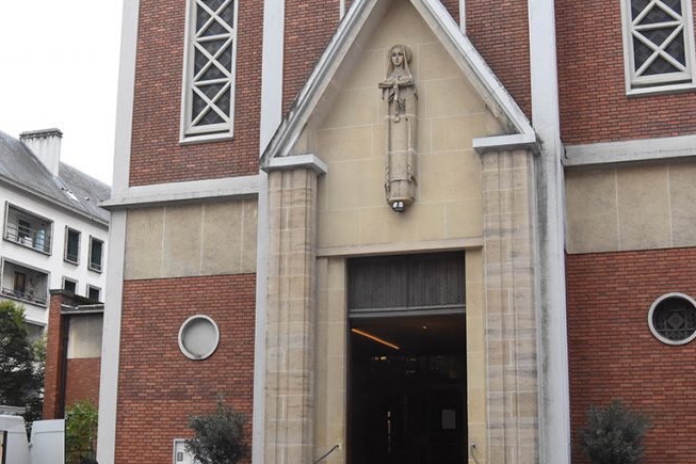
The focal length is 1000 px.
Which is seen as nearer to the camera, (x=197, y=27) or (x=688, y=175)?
(x=688, y=175)

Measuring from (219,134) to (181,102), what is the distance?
114cm

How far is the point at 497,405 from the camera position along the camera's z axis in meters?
15.8

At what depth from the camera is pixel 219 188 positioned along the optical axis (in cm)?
1976

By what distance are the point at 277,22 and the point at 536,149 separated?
601 centimetres

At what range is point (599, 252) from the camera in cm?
1753

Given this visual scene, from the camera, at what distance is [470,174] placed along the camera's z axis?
17394 millimetres

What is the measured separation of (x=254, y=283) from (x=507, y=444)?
239 inches

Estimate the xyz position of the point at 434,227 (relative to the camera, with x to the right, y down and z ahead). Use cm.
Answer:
(151, -7, 1742)

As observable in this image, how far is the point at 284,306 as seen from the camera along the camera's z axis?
17408mm

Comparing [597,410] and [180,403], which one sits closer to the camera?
[597,410]

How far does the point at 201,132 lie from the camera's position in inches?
802

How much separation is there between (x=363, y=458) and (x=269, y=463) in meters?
2.61

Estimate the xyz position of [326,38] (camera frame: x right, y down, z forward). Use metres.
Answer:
(-0.41, -3.71, 19.30)

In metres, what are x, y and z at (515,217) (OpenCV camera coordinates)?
(2.77, -0.24, 16.55)

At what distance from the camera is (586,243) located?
17.6 m

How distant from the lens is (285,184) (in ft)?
59.2

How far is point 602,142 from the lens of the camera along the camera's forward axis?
17831 millimetres

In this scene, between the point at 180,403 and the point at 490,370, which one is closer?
the point at 490,370

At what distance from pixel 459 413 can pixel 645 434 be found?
5.95 meters

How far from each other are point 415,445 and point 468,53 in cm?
887
